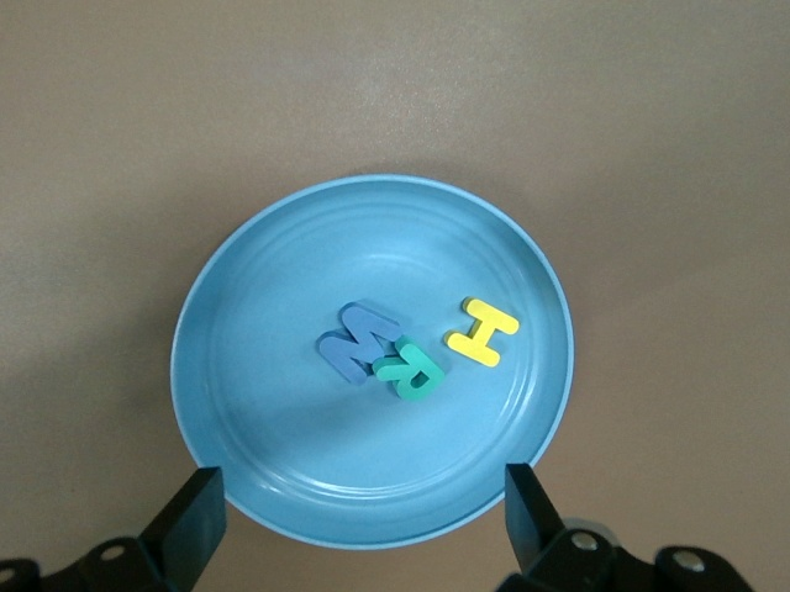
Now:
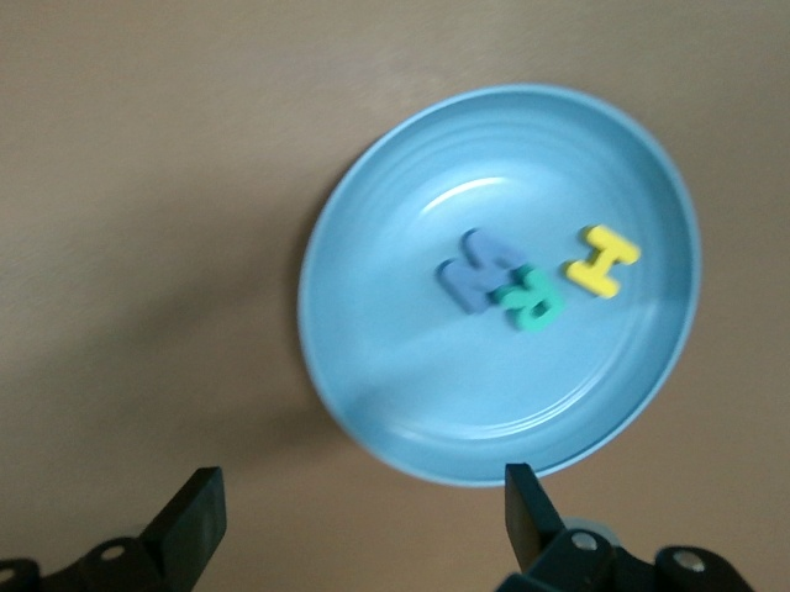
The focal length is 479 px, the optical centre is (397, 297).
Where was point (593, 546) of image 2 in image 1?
on the gripper
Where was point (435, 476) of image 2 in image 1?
[316, 541]
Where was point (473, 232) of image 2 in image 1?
[349, 307]
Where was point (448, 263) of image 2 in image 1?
[328, 335]
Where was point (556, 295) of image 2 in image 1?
[436, 365]
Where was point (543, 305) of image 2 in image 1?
[423, 375]
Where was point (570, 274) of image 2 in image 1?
[452, 344]
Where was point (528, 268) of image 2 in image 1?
[405, 341]
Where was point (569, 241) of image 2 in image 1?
[451, 311]
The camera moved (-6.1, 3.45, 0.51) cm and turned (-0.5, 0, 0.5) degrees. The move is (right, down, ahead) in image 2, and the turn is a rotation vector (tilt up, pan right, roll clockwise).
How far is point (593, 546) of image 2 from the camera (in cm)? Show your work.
In image 1: it moves with the camera, so can't triangulate
Depth by eye ≈ 10.1 cm
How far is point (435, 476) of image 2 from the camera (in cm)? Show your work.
In image 1: (316, 541)
Lens distortion: small
Corrected for the turn = (316, 541) rotated by (0.5, 0, -0.5) degrees = (318, 536)
Parallax in x = 318 - 435 = -117 px
Pixels from centre = 318 - 397 = -79 px
Depth = (focal length · move right - pixels from centre · move ahead) / parallax = (479 · (-6.1) - (-79) · 0.51) / (-117) = (-2921.9 - (-40.29)) / (-117) = -2881.61 / (-117) = 24.6 cm
